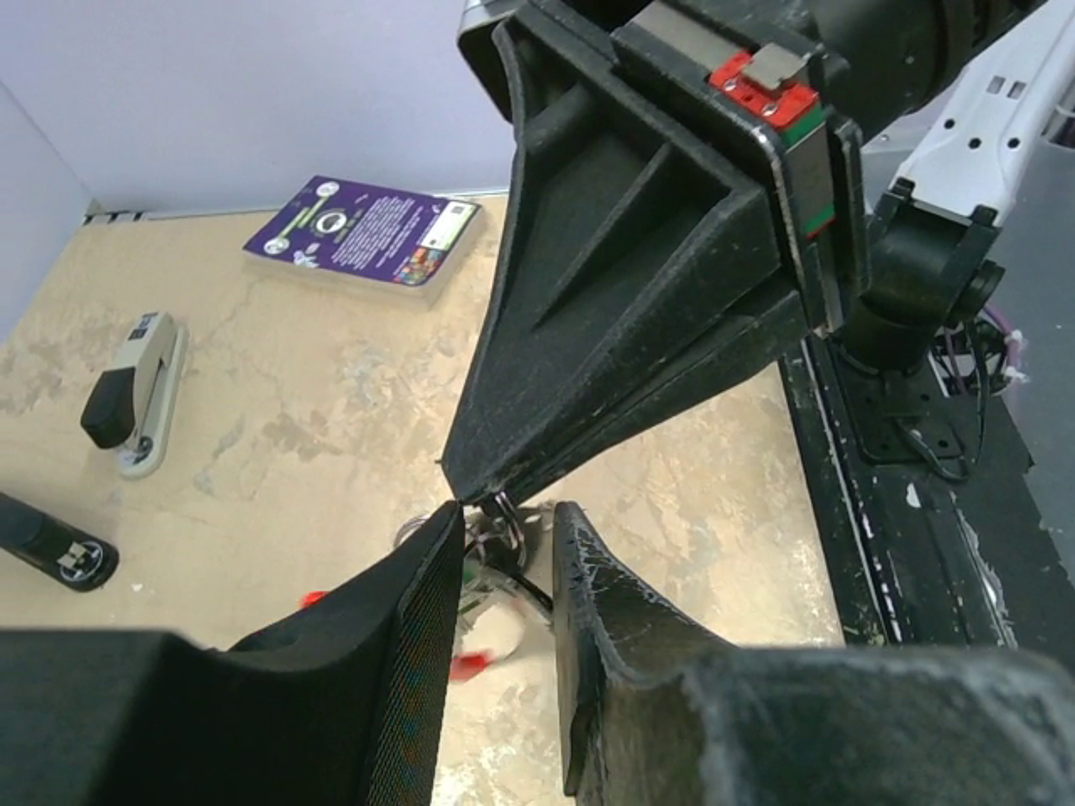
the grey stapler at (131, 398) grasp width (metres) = 0.060
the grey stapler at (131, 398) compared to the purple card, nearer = grey stapler
